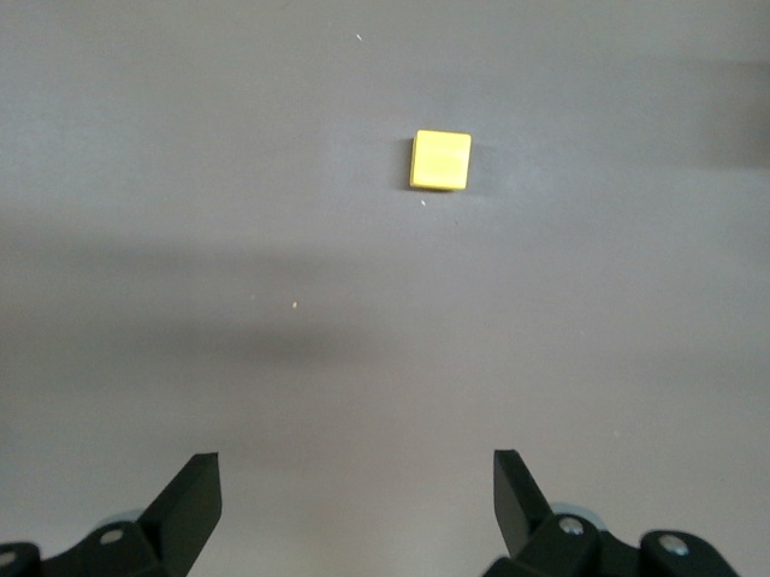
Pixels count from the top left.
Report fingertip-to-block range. Approximately 32.7cm.
